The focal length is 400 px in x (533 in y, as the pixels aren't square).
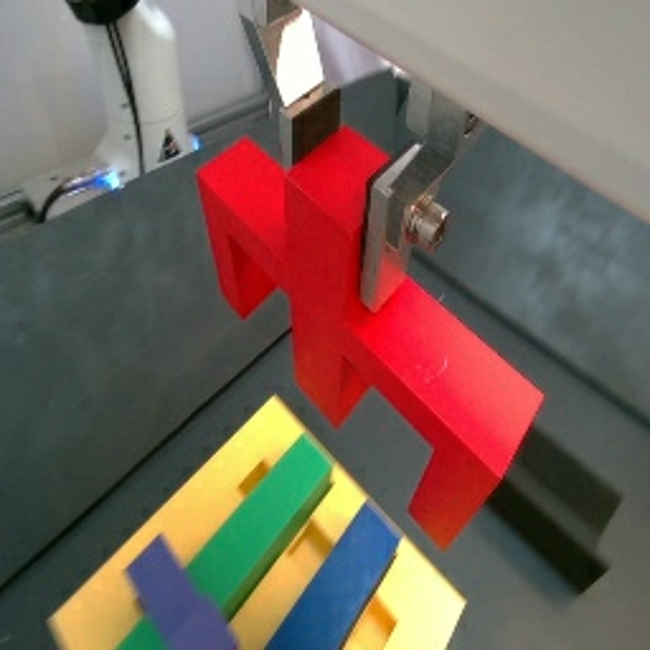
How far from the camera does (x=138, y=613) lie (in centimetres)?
30.4

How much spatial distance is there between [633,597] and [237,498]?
397 millimetres

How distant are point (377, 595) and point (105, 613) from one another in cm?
21.3

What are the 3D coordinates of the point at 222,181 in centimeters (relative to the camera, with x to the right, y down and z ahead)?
(-4.3, -5.0, 18.0)

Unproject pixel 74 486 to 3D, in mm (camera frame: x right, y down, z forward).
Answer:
(-239, 117, 388)

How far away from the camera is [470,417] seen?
0.420 feet

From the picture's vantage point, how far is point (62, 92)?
78.0cm

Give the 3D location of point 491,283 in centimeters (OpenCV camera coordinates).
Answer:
(26.9, -5.2, 61.3)

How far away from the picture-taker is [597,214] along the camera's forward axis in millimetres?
560

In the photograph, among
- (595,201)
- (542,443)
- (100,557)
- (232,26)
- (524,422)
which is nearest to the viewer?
(524,422)

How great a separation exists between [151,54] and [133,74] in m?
0.03

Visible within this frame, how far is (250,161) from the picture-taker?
0.612ft

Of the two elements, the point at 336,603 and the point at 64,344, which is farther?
the point at 64,344

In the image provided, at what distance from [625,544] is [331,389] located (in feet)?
1.42

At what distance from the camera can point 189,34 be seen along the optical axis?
937mm

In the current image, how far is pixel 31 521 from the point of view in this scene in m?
0.36

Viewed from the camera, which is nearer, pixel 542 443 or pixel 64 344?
pixel 64 344

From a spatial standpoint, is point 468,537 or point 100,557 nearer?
point 100,557

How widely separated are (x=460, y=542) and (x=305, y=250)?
363 mm

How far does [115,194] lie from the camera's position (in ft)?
1.41

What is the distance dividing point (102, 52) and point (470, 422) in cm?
57.2

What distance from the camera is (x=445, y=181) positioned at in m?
0.67

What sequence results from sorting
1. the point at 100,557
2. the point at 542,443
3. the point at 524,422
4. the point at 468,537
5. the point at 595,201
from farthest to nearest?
1. the point at 595,201
2. the point at 542,443
3. the point at 468,537
4. the point at 100,557
5. the point at 524,422
